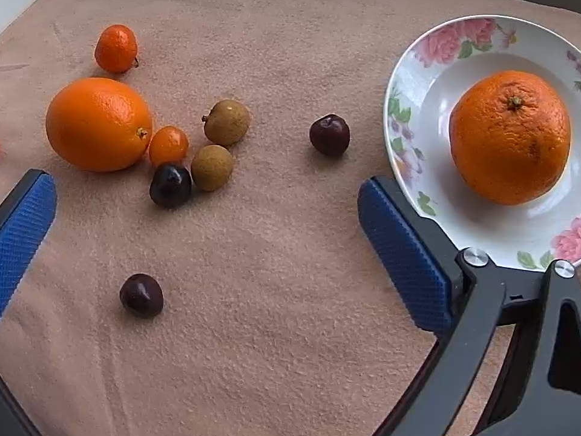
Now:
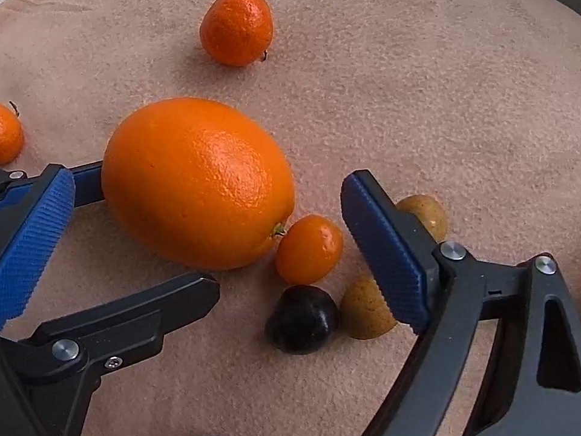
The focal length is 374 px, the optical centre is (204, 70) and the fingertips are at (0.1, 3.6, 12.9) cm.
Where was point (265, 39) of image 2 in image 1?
[132, 49]
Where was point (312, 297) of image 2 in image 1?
[171, 166]
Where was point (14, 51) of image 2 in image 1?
out of view
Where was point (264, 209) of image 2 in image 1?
[134, 124]
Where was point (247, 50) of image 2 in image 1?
[121, 58]
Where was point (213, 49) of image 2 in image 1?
[104, 63]
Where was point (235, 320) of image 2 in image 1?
[136, 201]
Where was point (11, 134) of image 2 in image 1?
out of view
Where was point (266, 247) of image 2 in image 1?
[138, 143]
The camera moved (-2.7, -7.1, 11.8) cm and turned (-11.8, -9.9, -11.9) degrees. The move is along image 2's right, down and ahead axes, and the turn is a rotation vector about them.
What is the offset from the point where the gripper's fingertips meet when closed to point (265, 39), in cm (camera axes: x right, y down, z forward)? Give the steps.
Same point in image 1: (132, 49)
Lens distortion: small
Corrected for the turn = (132, 49) rotated by (11.8, 9.9, 11.9) degrees = (210, -37)
Parallax in y = -37 − 39 = -76 px
Pixels from centre = -37 − 70 = -107 px
Depth = (focal length × move down − pixels from centre × move ahead) ÷ parallax = (374 × (-7.1) − (-107) × 11.8) ÷ (-76) = (-2655.4 − (-1262.6)) ÷ (-76) = -1392.8 ÷ (-76) = 18.3 cm
Right of the camera = (x − centre x) × depth ÷ focal length = (265 − 204) × 18.3 ÷ 374 = 3.0 cm
Down from the camera = (y − centre y) × depth ÷ focal length = (39 − 70) × 18.3 ÷ 374 = -1.5 cm
Offset = (right, down, depth) − fingertips = (3.0, -1.5, 18.3) − (0.1, 3.6, 12.9) = (2.9, -5.1, 5.4) cm
Between the fingers? no
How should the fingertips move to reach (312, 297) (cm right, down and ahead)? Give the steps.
Same point in image 1: (171, 166)
Lens distortion: too large to triangulate
Estimated depth ≈ 11.0 cm
Right of the camera ≈ 3.8 cm
Down from the camera ≈ 8.0 cm
Offset = (right, down, depth) − fingertips = (3.8, 8.0, 11.0) − (0.1, 3.6, 12.9) = (3.7, 4.4, -1.9) cm
Between the fingers? no
